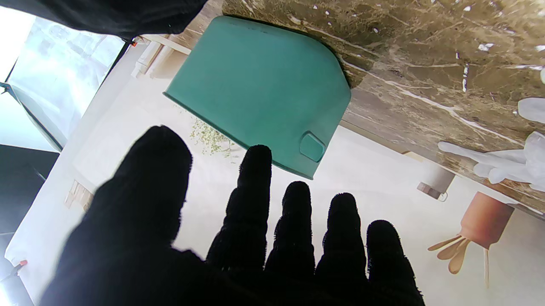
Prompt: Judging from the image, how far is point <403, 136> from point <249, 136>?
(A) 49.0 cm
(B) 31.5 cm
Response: (B) 31.5 cm

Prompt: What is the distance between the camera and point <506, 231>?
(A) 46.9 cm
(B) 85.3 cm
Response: (A) 46.9 cm

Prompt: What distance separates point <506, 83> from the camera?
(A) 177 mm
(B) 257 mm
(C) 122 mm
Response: (A) 177 mm

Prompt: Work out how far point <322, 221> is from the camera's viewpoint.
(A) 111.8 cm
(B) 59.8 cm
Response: (B) 59.8 cm

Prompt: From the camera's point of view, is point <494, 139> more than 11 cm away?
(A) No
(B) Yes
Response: (B) Yes

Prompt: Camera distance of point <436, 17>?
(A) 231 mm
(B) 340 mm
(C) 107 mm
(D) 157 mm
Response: (D) 157 mm

